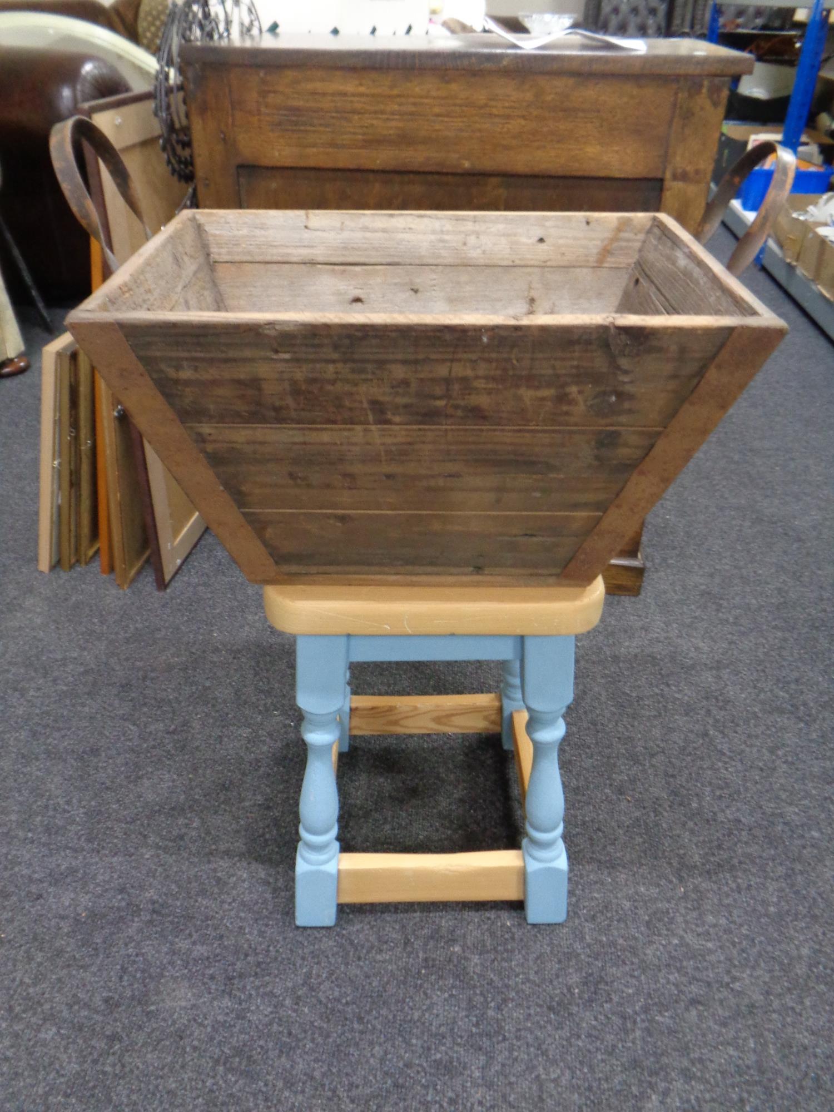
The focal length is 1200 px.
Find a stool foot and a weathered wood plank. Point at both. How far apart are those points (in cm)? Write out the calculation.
Stool foot: pixel (546, 775), depth ≈ 111.7 cm
Weathered wood plank: pixel (425, 372), depth ≈ 86.2 cm
Offset across the image ≈ 35.6 cm
Depth offset = 111.7 - 86.2 = 25.5 cm
Straight-line distance = sqrt(offset across the image^2 + depth offset^2) = sqrt(35.6^2 + 25.5^2) = 43.8 cm
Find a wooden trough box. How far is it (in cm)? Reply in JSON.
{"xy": [422, 382], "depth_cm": 86.9}
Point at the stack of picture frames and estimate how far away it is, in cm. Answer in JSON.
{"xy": [84, 409], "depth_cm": 162.8}
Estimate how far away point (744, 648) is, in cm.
156.0
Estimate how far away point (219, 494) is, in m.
0.949
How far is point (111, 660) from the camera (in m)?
1.525
